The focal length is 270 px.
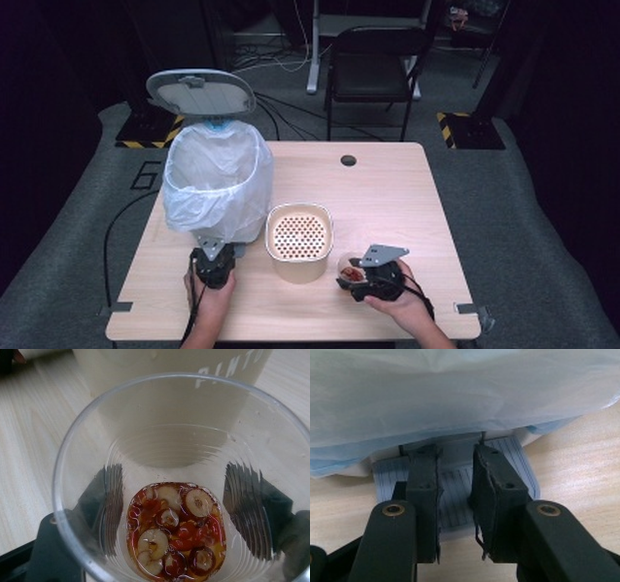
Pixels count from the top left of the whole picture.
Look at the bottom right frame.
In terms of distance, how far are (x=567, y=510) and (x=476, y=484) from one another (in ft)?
0.103

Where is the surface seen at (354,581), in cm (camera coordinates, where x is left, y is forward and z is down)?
(2.0, 4.7, 2.1)

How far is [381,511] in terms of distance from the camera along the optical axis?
0.066 meters

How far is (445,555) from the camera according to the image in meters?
0.112

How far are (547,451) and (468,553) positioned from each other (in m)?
0.069

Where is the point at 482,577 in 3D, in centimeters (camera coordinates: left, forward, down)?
(-0.6, 10.9, 4.4)

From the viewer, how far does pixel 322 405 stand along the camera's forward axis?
69 mm

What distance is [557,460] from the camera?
144 mm

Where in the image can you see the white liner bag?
(418, 375)

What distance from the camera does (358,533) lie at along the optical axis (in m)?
0.113

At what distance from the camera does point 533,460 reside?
14.3cm

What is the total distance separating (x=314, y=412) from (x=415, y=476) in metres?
0.034

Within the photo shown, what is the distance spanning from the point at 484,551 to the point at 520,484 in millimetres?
25

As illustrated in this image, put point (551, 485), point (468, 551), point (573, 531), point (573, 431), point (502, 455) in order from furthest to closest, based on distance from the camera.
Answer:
point (573, 431), point (551, 485), point (468, 551), point (502, 455), point (573, 531)

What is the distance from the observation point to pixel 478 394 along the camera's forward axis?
0.082m

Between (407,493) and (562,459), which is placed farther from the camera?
(562,459)

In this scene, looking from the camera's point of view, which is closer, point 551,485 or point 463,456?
point 463,456

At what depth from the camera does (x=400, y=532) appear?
60mm
